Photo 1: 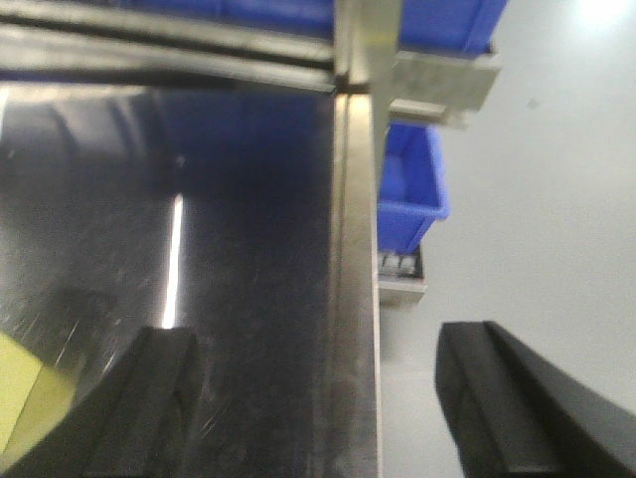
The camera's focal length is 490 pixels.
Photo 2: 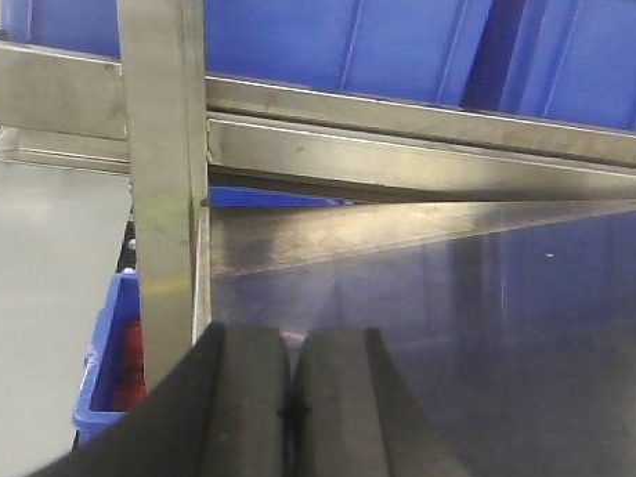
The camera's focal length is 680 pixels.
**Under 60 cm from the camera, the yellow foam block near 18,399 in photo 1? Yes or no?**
yes

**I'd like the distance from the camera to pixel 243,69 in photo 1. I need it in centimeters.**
55.0 cm

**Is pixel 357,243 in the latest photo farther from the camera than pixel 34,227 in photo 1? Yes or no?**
yes

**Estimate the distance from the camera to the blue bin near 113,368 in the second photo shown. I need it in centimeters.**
87.7 cm

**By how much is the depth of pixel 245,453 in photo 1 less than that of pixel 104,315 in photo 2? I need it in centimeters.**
52.5 cm

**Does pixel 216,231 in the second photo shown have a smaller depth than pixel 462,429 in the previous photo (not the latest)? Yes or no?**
no

